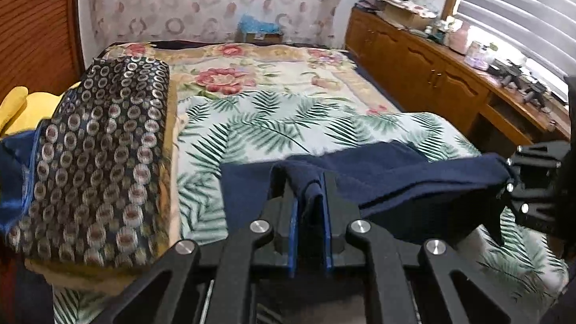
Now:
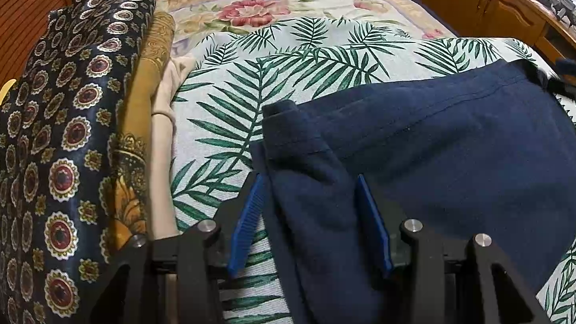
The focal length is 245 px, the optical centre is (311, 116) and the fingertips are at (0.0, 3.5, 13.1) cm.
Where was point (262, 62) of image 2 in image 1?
[229, 126]
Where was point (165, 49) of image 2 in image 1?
[175, 108]
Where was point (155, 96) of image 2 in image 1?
[172, 134]
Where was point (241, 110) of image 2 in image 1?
[215, 151]
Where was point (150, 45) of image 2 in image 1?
[169, 105]
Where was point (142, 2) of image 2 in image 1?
[165, 78]
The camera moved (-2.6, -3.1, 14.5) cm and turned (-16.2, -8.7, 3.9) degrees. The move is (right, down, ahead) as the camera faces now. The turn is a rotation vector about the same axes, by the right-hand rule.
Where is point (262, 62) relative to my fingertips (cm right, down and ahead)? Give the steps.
Match in image 1: (229, 126)
Lens distortion: small
Corrected for the turn = (229, 126) rotated by (16.2, 8.7, -3.9) degrees = (266, 61)
Shift in x = 266 − 262 = 4 px, too small to triangulate
Depth ≈ 20.9 cm
Right of the camera ≈ -4.3 cm
Down from the camera ≈ -4.7 cm
From the fingertips = (right, down, depth) − fingertips = (-4.3, -4.7, 20.9) − (0.0, 3.5, 13.1) = (-4.3, -8.2, 7.8) cm
Between the fingers? no
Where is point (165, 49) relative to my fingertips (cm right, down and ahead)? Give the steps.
Match in image 1: (175, 108)
Lens distortion: large, but it has little effect on this depth
Corrected for the turn = (175, 108) rotated by (16.2, 8.7, -3.9) degrees = (213, 47)
Shift in x = 213 − 165 = 48 px
Pixels from centre = 213 − 311 = -98 px
Depth = (focal length × move right − pixels from centre × move ahead) / shift = (245 × (-2.6) − (-98) × 14.5) / 48 = (-637 − (-1421)) / 48 = 784 / 48 = 16.3 cm
Right of the camera ≈ -11.6 cm
Down from the camera ≈ -5.3 cm
From the fingertips = (right, down, depth) − fingertips = (-11.6, -5.3, 16.3) − (0.0, 3.5, 13.1) = (-11.6, -8.8, 3.2) cm
Between the fingers? no
